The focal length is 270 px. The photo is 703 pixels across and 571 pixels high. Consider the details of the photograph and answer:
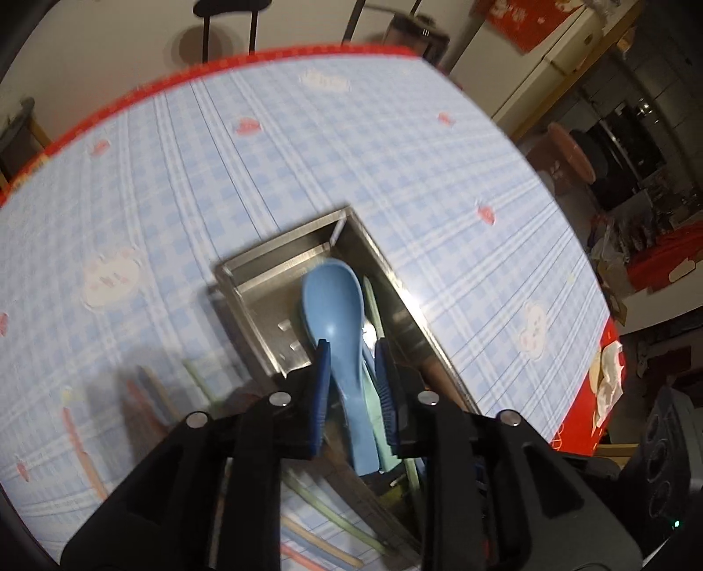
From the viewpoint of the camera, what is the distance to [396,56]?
14.41 inches

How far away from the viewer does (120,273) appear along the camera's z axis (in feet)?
0.496

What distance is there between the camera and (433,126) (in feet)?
0.986

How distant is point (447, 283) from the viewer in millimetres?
226

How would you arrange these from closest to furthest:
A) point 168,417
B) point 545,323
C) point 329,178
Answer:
point 168,417 → point 329,178 → point 545,323

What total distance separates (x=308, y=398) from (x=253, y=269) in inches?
4.03

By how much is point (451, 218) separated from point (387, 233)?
7.7 centimetres

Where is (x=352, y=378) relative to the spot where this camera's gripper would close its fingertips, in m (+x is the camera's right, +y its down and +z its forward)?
(0.001, 0.023, 0.024)

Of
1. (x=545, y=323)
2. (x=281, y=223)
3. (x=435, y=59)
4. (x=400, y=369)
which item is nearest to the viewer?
(x=400, y=369)

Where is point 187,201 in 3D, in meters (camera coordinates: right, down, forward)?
(-0.133, -0.065, 0.184)

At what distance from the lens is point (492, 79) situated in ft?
3.595

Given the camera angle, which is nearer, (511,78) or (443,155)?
(443,155)

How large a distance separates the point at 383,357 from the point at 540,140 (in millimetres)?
1015

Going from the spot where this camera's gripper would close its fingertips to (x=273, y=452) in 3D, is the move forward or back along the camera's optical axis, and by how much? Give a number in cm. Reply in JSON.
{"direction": "back", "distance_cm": 7.4}

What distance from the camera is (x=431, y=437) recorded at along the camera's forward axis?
2.50 inches

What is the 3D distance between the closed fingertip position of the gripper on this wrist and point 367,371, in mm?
42

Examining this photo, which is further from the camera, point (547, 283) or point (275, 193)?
point (547, 283)

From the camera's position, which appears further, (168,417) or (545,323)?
(545,323)

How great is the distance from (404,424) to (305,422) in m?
0.029

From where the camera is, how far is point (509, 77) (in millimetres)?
1002

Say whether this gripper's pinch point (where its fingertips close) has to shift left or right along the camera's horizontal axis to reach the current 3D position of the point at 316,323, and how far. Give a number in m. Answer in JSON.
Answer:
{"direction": "left", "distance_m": 0.021}

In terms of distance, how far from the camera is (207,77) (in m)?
0.235

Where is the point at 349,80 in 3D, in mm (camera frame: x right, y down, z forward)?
(-3, -271, 292)

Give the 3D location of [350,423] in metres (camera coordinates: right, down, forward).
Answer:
(0.000, 0.084, 0.147)

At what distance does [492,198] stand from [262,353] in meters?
0.298

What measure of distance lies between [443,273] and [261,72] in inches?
13.04

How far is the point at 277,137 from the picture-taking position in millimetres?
227
